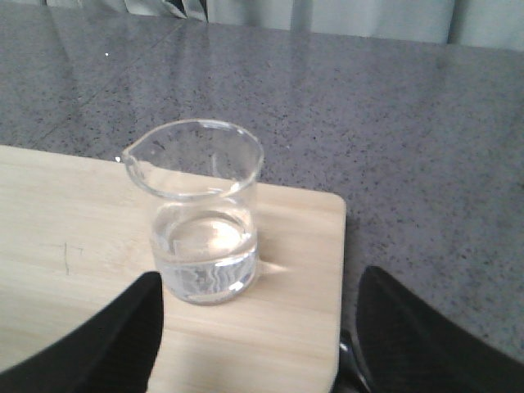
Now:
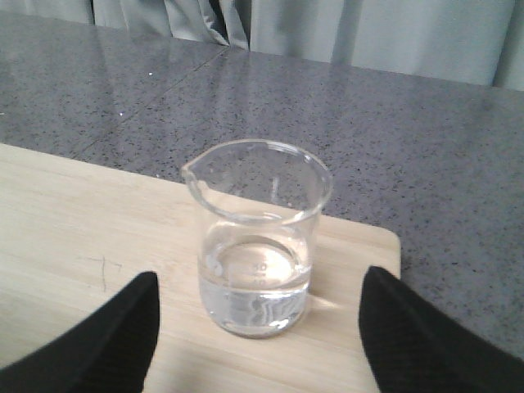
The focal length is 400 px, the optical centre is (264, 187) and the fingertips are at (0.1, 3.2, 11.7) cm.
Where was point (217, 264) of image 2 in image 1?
[167, 242]
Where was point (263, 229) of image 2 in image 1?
[208, 203]
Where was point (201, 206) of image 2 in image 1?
[142, 190]
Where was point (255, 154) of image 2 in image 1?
[191, 133]
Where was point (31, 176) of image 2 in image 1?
out of view
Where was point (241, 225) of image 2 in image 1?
[187, 203]
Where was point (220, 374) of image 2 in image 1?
[177, 340]
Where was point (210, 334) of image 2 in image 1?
[167, 305]
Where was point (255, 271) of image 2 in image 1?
[205, 243]
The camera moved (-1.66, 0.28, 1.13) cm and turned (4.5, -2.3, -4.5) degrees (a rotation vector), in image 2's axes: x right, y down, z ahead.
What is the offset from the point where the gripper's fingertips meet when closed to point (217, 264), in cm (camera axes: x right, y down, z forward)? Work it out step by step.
Same point in image 1: (167, 242)
Lens distortion: small
Without the rotation = (167, 242) rotated by (-4.5, 2.3, 4.5) degrees = (177, 267)
Shift in x = 177 − 217 = -40 px
Pixels from centre = 177 − 264 = -87 px
Depth = (focal length × move right − pixels from centre × move ahead) / shift = (400 × (-1.66) − (-87) × 1.13) / (-40) = (-664 − (-98.31)) / (-40) = -565.69 / (-40) = 14.1 cm
Right of the camera = (x − centre x) × depth / focal length = (217 − 264) × 14.1 / 400 = -1.7 cm
Down from the camera = (y − centre y) × depth / focal length = (264 − 187) × 14.1 / 400 = 2.7 cm
From the fingertips = (right, down, depth) − fingertips = (-1.7, 2.7, 14.1) − (0.1, 3.2, 11.7) = (-1.8, -0.5, 2.4) cm
Would the fingertips close on that exact spot? no
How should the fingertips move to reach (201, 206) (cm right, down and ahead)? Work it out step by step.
Same point in image 1: (142, 190)
Lens distortion: small
Without the rotation = (142, 190) rotated by (-4.5, 2.3, 4.5) degrees = (158, 212)
Shift in x = 158 − 201 = -43 px
Pixels from centre = 158 − 264 = -106 px
Depth = (focal length × move right − pixels from centre × move ahead) / shift = (400 × (-1.66) − (-106) × 1.13) / (-43) = (-664 − (-119.78)) / (-43) = -544.22 / (-43) = 12.7 cm
Right of the camera = (x − centre x) × depth / focal length = (201 − 264) × 12.7 / 400 = -2.0 cm
Down from the camera = (y − centre y) × depth / focal length = (206 − 187) × 12.7 / 400 = 0.6 cm
From the fingertips = (right, down, depth) − fingertips = (-2.0, 0.6, 12.7) − (0.1, 3.2, 11.7) = (-2.1, -2.6, 1.0) cm
Would the fingertips close on that exact spot? no
